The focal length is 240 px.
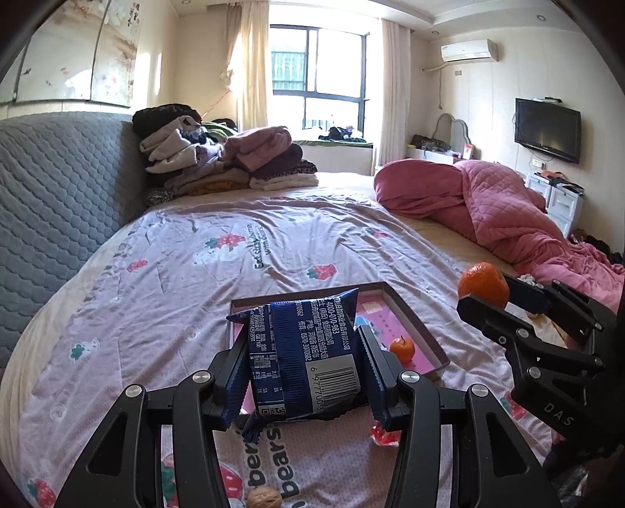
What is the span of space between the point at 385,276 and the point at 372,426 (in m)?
0.36

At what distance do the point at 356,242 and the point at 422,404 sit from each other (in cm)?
63.3

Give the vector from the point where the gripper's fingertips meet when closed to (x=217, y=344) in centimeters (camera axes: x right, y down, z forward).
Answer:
(-14.7, 8.7, 22.5)

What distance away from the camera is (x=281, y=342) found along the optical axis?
9.8 centimetres

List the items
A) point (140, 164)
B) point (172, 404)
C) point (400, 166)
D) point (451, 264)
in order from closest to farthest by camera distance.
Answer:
point (172, 404) < point (451, 264) < point (400, 166) < point (140, 164)

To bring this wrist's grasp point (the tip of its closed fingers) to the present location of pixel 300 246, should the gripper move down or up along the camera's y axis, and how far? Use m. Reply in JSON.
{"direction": "up", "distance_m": 0.093}

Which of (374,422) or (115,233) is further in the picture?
(115,233)

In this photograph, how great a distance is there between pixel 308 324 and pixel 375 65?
382.6 centimetres

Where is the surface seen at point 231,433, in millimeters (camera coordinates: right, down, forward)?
(-92, 198, 229)

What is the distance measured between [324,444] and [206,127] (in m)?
1.96

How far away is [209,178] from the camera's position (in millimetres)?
1171

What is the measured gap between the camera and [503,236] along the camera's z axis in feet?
1.90

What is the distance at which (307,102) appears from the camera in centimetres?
291.9

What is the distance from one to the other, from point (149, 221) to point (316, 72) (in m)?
3.38

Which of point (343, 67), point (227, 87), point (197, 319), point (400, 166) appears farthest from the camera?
point (343, 67)

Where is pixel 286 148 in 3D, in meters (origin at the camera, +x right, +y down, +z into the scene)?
(-0.117, -0.636, 1.173)

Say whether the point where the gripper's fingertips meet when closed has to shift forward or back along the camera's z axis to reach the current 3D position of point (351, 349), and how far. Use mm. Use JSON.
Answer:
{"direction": "back", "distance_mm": 31}

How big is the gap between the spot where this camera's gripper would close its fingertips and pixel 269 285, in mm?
382

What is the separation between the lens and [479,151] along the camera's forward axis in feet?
6.67

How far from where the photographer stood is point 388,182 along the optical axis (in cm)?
92.8

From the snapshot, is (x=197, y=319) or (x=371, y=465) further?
(x=197, y=319)

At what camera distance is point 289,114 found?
2.94m

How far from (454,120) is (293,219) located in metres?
3.05

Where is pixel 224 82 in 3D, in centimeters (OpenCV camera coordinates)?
(-91.9, -203.4, 194.3)

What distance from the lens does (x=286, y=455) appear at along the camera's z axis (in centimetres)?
20.9

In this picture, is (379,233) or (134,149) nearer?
(379,233)

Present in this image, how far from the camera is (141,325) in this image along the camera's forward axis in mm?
362
